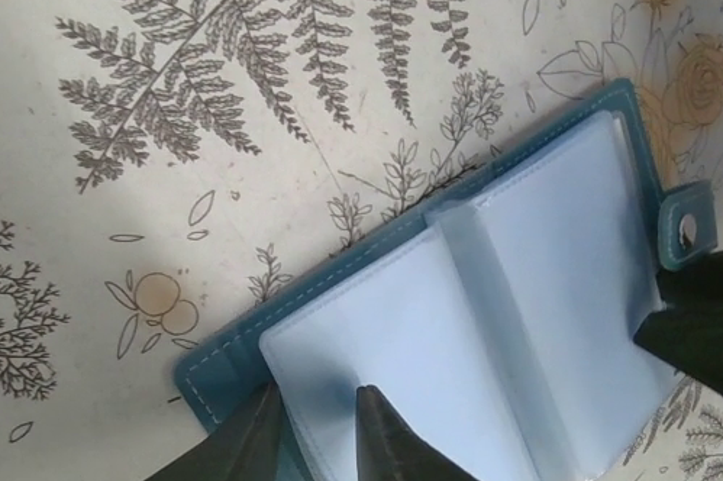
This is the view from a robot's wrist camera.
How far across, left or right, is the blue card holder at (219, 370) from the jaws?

0.023 m left, approximately.

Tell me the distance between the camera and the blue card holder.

Somewhere near 0.146 m.

